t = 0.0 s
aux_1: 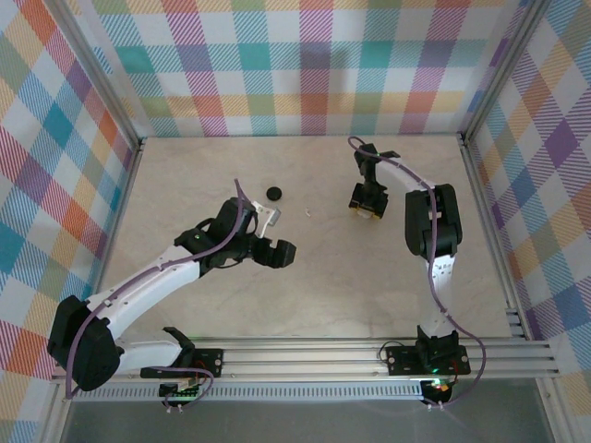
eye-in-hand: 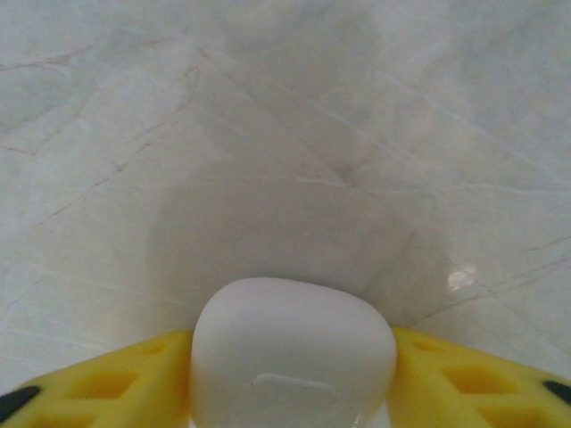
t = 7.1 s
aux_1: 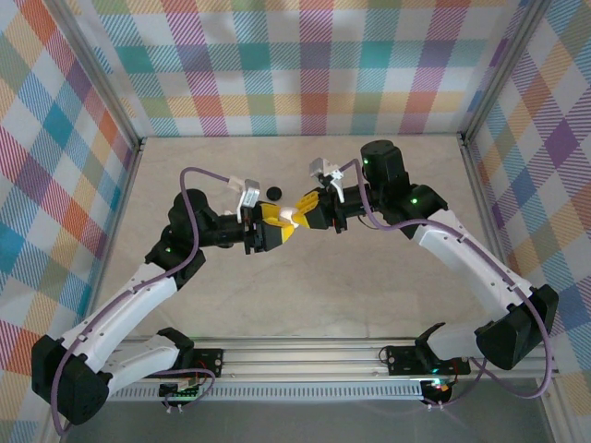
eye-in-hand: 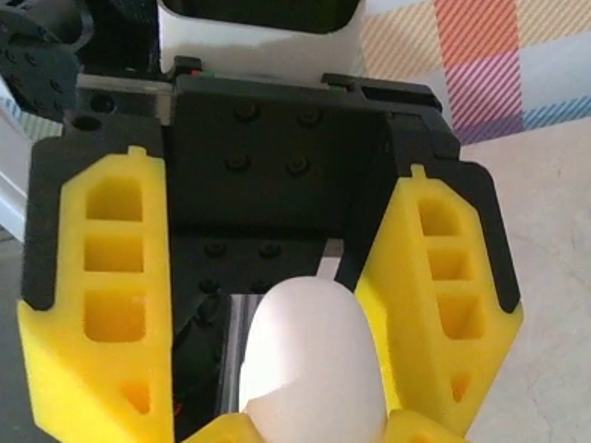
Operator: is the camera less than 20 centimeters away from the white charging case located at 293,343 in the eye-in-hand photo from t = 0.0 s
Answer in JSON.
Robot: {"answer": true}
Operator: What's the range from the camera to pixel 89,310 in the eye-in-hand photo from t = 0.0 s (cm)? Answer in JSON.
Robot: {"answer_cm": 9.3}
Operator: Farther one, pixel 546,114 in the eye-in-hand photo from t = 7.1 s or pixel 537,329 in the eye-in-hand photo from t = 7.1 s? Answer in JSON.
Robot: {"answer": "pixel 546,114 in the eye-in-hand photo from t = 7.1 s"}
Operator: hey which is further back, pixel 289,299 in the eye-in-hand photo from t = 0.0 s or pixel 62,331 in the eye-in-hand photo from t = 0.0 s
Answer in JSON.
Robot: {"answer": "pixel 62,331 in the eye-in-hand photo from t = 0.0 s"}
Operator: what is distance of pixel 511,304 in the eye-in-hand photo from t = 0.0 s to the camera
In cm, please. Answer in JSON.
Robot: {"answer_cm": 8.6}
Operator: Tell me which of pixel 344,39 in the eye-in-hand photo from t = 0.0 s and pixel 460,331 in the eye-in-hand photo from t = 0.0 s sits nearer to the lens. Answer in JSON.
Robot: {"answer": "pixel 344,39 in the eye-in-hand photo from t = 0.0 s"}
